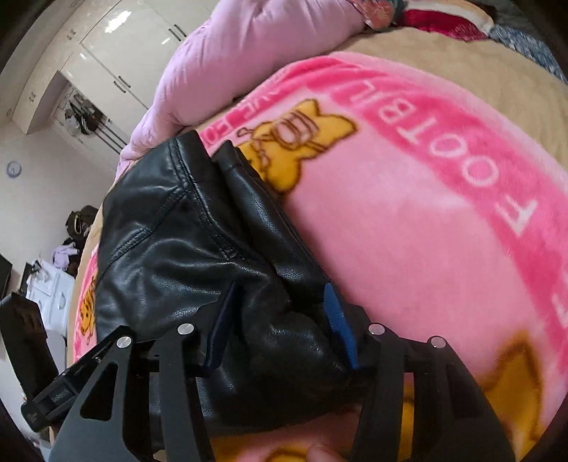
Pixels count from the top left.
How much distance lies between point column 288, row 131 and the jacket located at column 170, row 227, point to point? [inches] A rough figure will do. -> ~8 inches.
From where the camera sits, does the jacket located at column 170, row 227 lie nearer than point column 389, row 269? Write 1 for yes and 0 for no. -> 0
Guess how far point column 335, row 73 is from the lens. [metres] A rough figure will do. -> ~0.30 metres.
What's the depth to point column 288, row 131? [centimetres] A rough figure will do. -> ~26 centimetres.
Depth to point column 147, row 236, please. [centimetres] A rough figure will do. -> ~15 centimetres.
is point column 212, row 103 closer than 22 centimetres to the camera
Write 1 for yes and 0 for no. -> 0
